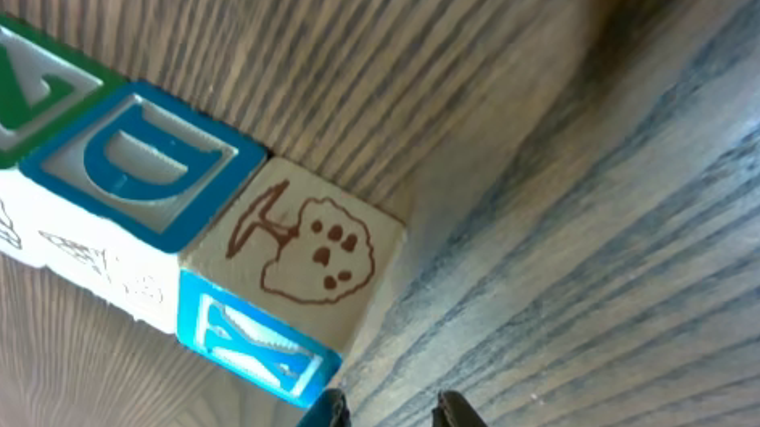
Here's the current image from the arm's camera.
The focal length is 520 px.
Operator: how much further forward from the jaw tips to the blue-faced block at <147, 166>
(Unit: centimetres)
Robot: Estimated 1.4 cm.
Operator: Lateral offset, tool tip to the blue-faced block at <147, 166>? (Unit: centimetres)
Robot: Around 4.1 cm to the left.
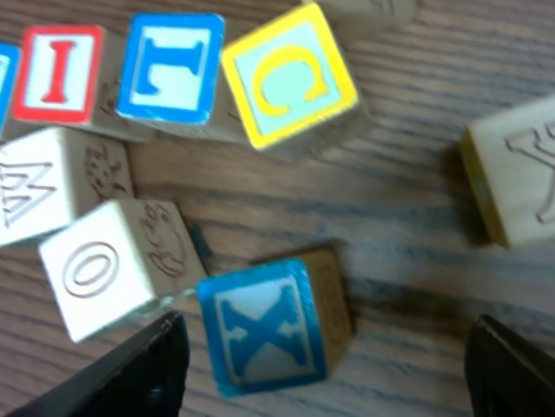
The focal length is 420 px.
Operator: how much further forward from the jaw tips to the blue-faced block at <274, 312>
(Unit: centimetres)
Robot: Estimated 0.6 cm.
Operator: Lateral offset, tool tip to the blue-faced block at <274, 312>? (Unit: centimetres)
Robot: Around 1.2 cm to the left.
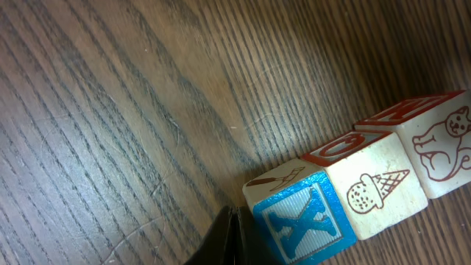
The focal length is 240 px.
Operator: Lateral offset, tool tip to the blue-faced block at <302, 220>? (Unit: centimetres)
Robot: Around 2.4 cm to the right.
